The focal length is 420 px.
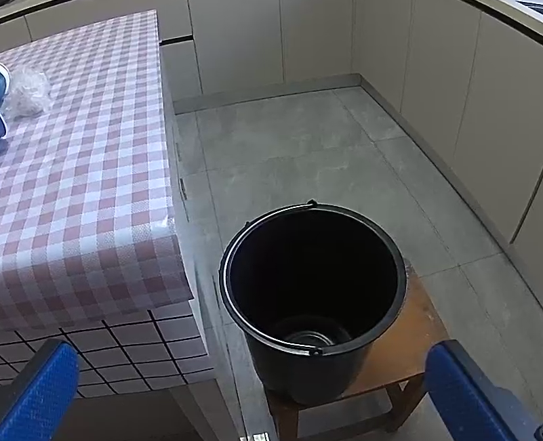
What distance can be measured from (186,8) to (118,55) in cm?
139.0

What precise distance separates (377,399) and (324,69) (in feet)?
5.730

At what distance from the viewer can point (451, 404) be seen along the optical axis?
3.64 inches

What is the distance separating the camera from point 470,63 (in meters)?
1.270

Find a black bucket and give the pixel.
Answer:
(314, 297)

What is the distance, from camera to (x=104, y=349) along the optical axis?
0.389m

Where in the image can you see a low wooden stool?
(409, 351)

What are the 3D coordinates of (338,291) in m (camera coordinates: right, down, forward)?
(0.112, 0.118, 0.683)

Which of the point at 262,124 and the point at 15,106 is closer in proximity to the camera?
the point at 15,106

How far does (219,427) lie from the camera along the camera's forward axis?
0.630 meters

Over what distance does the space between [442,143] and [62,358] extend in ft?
5.687

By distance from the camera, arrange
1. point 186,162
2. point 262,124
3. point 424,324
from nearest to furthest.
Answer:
point 424,324
point 186,162
point 262,124

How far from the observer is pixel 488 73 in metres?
1.189

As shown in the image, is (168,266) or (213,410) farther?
(213,410)

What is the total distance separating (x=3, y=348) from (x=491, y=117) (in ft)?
4.733

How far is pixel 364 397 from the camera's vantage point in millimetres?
1036

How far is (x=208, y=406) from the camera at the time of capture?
556mm

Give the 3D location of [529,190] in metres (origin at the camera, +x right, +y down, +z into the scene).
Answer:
(0.826, -0.098, 1.148)

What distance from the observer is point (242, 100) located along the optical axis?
2206 mm
